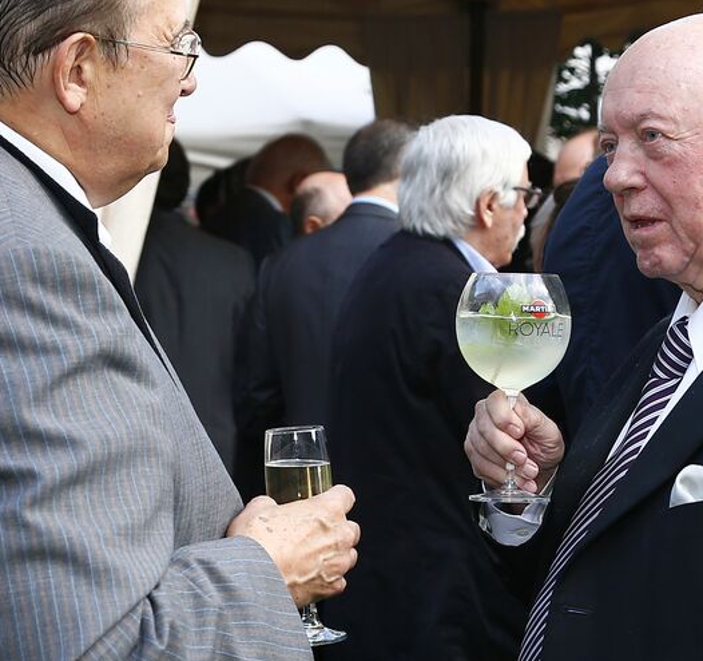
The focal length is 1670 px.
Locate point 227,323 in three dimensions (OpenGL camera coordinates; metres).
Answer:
(-0.42, 0.02, -5.73)

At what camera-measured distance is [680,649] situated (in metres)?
1.86

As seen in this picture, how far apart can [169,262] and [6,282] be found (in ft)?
13.7

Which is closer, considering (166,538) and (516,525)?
(166,538)

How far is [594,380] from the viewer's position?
2.80 m

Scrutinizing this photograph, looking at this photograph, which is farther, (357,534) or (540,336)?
(540,336)

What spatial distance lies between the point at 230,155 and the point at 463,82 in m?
3.12

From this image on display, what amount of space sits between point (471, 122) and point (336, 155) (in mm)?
6593

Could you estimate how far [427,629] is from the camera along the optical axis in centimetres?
366

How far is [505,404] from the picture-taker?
2420 mm

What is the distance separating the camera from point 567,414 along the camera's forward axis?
2.94 meters

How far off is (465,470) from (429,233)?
0.56 m

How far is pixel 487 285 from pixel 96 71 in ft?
2.73

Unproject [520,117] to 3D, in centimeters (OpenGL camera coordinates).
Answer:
(73, 92, -732)

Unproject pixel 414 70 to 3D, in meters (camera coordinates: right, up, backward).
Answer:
(0.27, 1.10, -7.19)

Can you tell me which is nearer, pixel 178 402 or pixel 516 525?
pixel 178 402

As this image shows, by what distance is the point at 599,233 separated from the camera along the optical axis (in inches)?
111

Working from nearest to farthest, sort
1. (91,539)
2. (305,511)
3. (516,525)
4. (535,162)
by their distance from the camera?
(91,539) → (305,511) → (516,525) → (535,162)

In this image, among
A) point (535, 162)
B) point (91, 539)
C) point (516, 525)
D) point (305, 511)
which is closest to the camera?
point (91, 539)

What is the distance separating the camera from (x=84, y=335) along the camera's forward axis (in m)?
1.55

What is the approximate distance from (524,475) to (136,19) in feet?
3.13

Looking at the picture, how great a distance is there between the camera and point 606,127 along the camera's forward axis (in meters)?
2.06

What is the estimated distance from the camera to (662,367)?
213 centimetres
